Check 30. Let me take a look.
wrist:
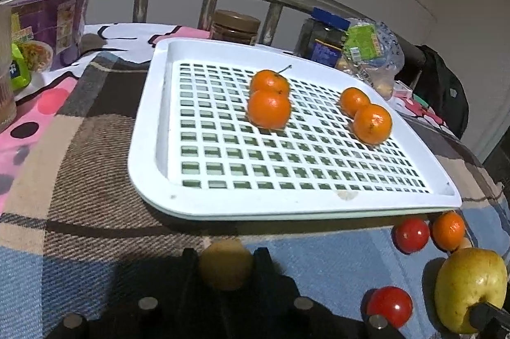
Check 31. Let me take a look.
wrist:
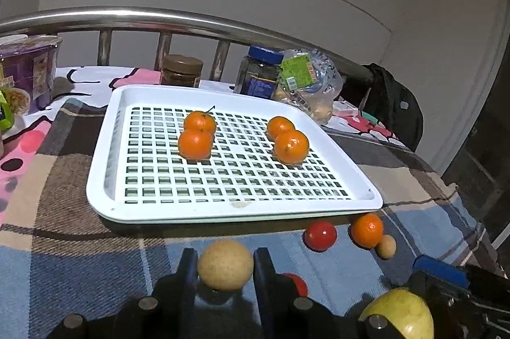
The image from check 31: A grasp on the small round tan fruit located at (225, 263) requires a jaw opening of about 2.6 cm.
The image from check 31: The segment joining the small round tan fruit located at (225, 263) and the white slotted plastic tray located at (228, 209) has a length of 8.3 cm.
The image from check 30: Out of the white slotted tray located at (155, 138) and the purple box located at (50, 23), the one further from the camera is the purple box.
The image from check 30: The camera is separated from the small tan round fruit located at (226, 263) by 11.0 cm.
